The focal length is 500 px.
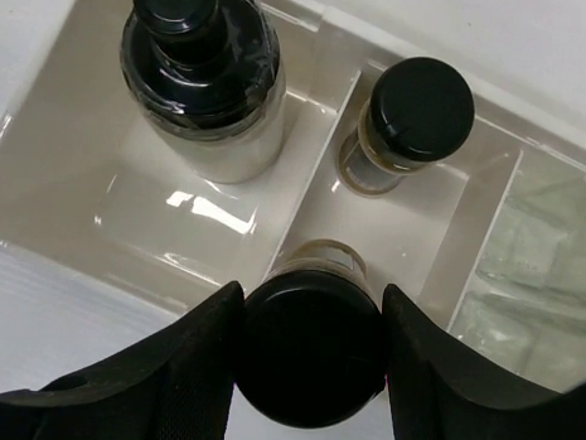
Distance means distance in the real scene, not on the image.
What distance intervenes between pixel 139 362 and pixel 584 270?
0.261 metres

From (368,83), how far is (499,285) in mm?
146

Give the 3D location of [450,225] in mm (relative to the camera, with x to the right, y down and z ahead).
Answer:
(94, 3, 288)

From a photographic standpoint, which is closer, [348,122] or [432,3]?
[348,122]

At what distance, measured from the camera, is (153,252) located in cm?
28.4

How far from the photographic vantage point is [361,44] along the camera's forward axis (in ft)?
0.687

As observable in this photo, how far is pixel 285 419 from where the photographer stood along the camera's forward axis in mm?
122

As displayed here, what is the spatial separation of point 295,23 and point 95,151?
12.5 cm

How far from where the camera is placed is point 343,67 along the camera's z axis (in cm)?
23.5

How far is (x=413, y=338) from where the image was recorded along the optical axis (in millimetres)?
97

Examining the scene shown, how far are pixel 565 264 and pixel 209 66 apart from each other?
0.233m

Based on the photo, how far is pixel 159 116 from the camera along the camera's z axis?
0.184 metres

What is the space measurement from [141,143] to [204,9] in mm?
153

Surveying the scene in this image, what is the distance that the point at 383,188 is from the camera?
264mm

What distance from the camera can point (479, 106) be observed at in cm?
21.2

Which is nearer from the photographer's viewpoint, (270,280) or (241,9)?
(270,280)

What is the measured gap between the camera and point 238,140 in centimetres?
20.3

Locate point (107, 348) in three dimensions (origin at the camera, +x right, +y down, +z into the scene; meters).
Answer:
(-0.104, 0.072, 0.284)

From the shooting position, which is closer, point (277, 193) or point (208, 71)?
point (208, 71)

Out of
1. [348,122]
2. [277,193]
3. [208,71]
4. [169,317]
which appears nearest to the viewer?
[208,71]

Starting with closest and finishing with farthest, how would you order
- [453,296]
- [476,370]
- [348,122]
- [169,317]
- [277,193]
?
1. [476,370]
2. [169,317]
3. [453,296]
4. [348,122]
5. [277,193]

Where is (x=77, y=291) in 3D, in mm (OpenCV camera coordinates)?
(-120, 40, 285)

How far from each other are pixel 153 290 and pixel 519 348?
0.213 m
